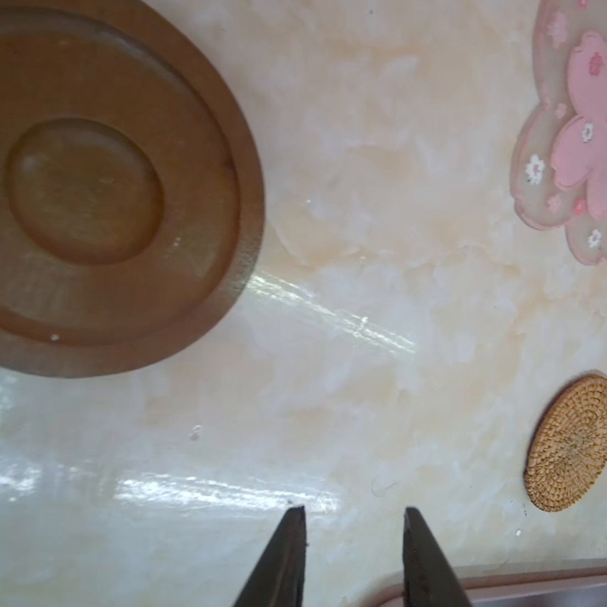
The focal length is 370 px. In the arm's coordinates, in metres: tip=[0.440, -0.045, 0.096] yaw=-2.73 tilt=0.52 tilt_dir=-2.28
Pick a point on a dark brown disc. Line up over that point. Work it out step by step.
Dark brown disc: pixel (44, 180)
Where the gripper would land: (265, 393)
Gap right in the image: about -0.064 m
Gap up in the image: about 0.081 m
Image right, in the arm's axes = (cos(yaw), sin(yaw)) = (cos(-2.73), sin(-2.73)) = (-0.916, -0.400)
Image up, in the arm's axes = (-sin(yaw), cos(yaw)) = (0.400, -0.916)
Move = gap right * image right + gap up * image up = -0.064 * (-0.916, -0.400) + 0.081 * (0.400, -0.916) = (0.091, -0.049) m
New position = tip + move = (0.440, -0.045) + (0.091, -0.049) = (0.531, -0.094) m
Length of the move = sqrt(0.091^2 + (-0.049)^2) = 0.103 m
Lined up already (within 0.02 m)? 0.103 >= 0.02, so no
